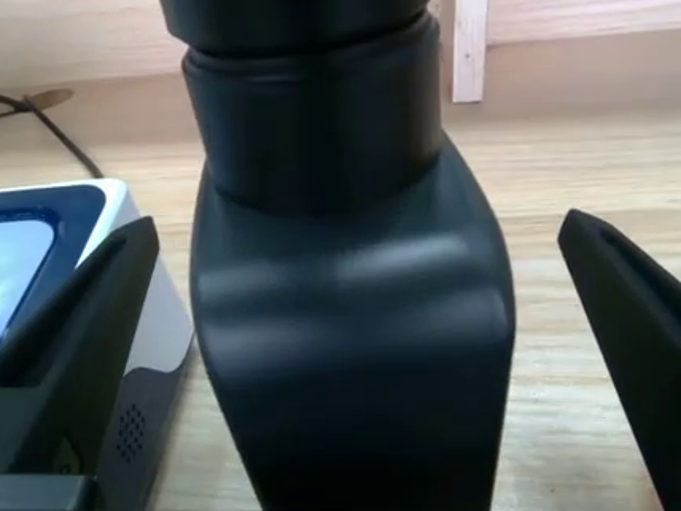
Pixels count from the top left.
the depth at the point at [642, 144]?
25.4cm
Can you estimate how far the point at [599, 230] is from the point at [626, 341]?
2.7cm
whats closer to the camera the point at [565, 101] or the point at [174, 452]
the point at [174, 452]
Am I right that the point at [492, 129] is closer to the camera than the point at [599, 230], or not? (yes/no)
no
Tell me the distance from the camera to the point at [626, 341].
9.7cm
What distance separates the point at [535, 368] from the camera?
16.5cm
